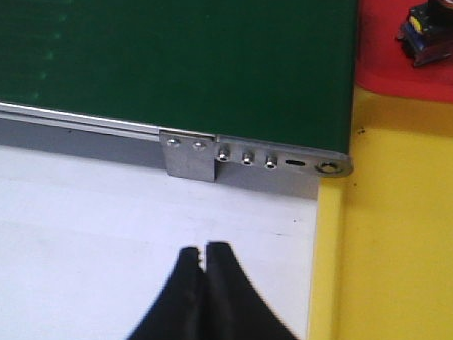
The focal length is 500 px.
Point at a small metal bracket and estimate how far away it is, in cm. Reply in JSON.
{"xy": [189, 152], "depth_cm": 30.6}
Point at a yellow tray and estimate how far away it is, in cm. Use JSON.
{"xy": [418, 317], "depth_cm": 30.5}
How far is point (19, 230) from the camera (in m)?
0.340
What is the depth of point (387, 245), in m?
0.324
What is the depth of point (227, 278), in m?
0.094
